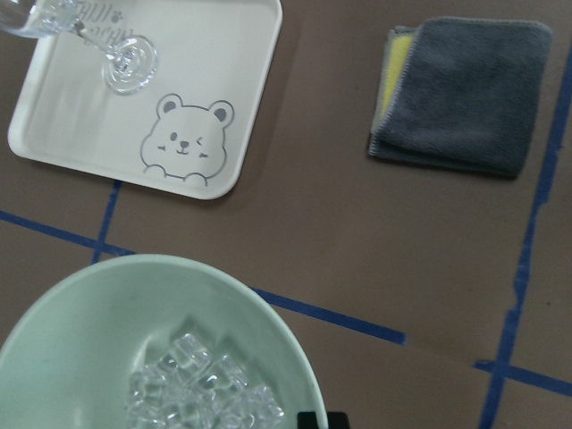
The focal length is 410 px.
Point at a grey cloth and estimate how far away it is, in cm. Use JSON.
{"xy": [465, 94], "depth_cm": 33.5}
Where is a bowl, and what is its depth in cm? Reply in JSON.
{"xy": [107, 314], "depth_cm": 18.9}
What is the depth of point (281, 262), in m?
0.376
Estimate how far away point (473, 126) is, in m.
0.330
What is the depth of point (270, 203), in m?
0.388
